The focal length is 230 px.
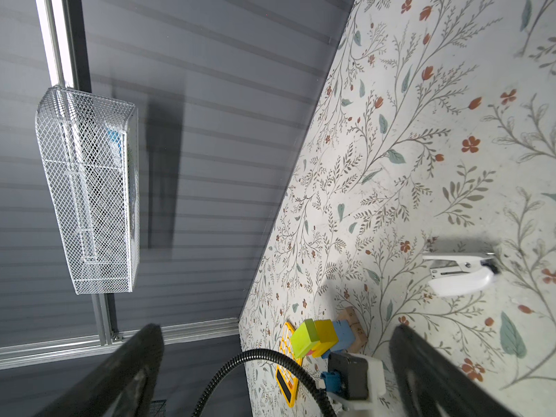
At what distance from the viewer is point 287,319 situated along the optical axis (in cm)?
58.3

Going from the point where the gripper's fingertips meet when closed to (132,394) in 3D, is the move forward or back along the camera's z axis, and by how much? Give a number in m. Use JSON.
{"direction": "back", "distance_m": 0.017}

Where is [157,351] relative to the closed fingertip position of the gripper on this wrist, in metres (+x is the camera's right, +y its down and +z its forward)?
(-0.044, 0.003, -0.006)

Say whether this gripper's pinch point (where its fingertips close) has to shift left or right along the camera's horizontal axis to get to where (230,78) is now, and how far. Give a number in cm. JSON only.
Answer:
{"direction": "left", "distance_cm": 9.3}

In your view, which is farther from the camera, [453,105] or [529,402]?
[453,105]

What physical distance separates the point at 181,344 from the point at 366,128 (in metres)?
0.959

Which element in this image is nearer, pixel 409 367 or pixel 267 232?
pixel 409 367

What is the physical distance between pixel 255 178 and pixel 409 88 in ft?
1.304

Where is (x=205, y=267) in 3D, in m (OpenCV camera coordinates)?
(-0.241, 0.181, 0.772)

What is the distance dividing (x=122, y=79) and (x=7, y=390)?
90.5 cm

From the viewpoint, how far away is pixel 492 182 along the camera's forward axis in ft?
0.729

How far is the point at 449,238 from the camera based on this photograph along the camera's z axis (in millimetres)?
255

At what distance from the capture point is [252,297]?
0.822m

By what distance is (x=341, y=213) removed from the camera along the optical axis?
0.419 m

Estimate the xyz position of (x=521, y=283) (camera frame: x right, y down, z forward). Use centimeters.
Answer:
(20.7, 6.0, 20.2)

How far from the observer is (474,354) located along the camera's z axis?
0.754ft

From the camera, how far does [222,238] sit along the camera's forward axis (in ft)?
2.346

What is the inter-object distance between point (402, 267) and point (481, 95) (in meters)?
0.196

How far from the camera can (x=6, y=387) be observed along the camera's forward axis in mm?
676

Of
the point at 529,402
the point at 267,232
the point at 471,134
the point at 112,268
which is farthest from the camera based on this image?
the point at 267,232

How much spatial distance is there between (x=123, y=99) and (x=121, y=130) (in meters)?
0.126

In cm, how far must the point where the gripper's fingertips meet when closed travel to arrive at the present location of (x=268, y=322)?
64.7

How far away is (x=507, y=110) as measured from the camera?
0.700ft

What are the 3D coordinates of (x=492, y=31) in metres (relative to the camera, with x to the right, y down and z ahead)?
(0.210, -0.162, 0.226)

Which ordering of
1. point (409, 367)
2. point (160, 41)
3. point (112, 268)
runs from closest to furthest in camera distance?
point (409, 367)
point (160, 41)
point (112, 268)

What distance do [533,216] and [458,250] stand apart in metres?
0.065

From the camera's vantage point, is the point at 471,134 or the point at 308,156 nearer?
the point at 471,134
